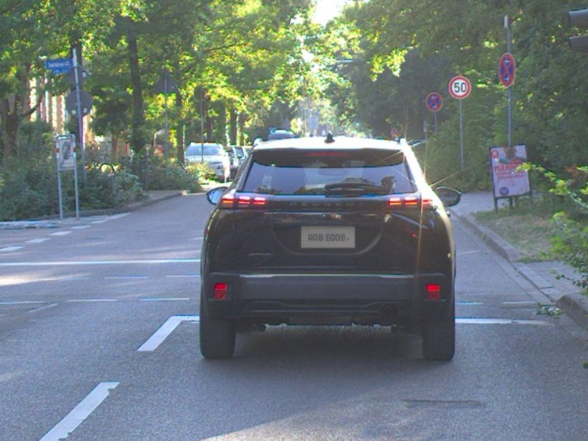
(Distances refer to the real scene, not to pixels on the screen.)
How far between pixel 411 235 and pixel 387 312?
1.76 feet

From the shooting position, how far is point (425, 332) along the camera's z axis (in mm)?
16269

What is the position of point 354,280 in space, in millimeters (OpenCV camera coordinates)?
(394, 391, 15673)

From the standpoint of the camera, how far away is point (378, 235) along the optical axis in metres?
15.7

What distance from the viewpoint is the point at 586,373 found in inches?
645

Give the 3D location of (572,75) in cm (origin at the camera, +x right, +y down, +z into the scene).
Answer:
(429, -222, 3691)

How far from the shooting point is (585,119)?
126ft

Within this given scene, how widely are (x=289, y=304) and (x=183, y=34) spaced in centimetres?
5828

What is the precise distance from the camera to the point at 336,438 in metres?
12.7

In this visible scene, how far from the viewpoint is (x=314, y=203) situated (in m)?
15.8

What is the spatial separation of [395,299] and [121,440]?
11.1 feet

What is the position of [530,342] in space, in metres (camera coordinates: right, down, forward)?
(1.88, 0.96, 19.09)

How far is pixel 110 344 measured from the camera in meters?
18.7

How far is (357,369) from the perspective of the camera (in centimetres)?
1652

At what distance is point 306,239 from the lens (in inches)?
617

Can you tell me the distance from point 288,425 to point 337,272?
261 cm
